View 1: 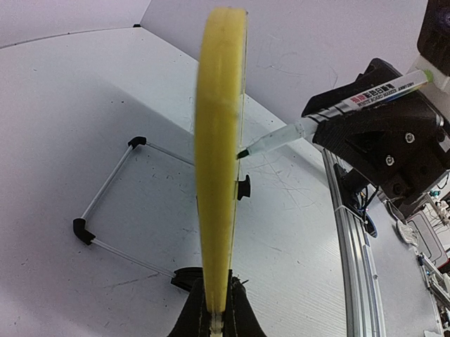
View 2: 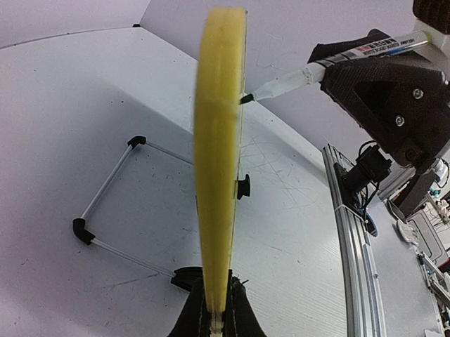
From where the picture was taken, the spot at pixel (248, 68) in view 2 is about 27 in away.
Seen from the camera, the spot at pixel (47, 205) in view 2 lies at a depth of 7 in.
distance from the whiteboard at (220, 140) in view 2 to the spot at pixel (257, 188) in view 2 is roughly 14 in
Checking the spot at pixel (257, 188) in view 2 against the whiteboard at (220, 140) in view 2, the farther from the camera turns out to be the spot at pixel (257, 188) in view 2.
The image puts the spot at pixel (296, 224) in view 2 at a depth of 15 in.
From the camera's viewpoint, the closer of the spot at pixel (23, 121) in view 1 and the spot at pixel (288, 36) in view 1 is the spot at pixel (23, 121) in view 1.
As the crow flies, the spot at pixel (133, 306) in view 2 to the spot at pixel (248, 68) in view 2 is 27 in.
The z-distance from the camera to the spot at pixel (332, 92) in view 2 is 4 in.
